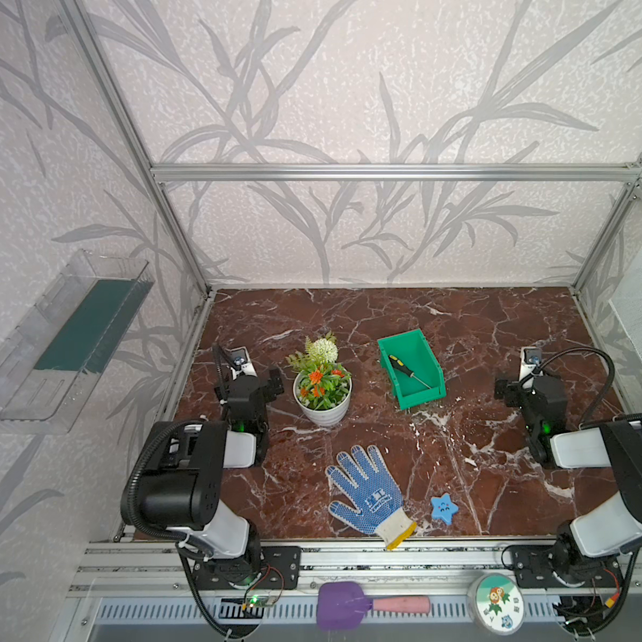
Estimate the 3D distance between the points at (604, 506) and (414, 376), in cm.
51.6
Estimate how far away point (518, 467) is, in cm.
87.9
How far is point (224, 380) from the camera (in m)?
0.89
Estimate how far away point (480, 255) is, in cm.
120.6
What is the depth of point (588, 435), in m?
0.60
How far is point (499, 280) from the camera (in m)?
1.28
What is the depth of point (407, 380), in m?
1.02
